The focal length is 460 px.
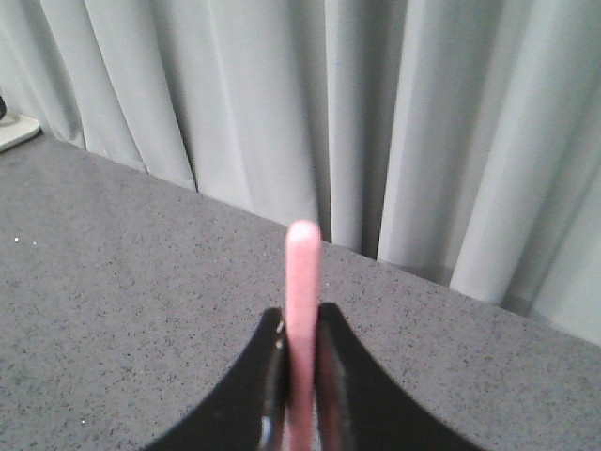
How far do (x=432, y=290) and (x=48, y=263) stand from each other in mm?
435

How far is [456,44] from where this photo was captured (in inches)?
15.14

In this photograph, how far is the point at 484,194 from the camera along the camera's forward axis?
1.390 feet

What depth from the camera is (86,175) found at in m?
0.688

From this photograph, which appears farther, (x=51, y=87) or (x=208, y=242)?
(x=51, y=87)

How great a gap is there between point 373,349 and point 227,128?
301 mm

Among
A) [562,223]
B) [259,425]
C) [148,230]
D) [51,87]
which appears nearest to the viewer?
[259,425]

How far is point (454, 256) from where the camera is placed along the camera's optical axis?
0.506 meters

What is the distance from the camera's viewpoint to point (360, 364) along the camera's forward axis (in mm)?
83

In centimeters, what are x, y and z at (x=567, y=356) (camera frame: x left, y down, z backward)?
(-24.7, 13.0, -42.6)

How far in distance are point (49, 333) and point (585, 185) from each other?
20.36 inches

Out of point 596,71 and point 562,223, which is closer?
point 596,71

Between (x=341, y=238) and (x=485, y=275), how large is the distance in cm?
16.4

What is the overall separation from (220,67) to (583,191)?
1.225 ft

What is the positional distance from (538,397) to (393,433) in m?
0.404

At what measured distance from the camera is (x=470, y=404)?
39.2 centimetres

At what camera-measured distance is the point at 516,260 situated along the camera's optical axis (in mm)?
463

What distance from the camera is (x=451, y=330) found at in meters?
0.452

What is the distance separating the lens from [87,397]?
0.404m

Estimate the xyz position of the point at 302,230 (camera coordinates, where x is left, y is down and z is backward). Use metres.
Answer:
(-0.001, 0.003, -0.094)

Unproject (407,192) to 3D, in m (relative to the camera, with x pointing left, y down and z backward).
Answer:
(-0.113, -0.023, -0.478)

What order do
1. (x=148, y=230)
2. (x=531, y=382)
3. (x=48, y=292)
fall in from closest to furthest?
(x=531, y=382) → (x=48, y=292) → (x=148, y=230)

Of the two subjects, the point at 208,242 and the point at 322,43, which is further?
the point at 208,242
